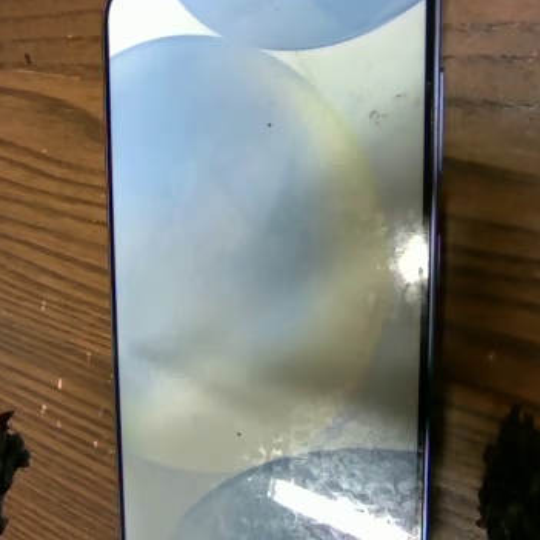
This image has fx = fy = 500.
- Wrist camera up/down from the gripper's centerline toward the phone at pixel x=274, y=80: Up.
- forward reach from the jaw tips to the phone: 0.04 metres.
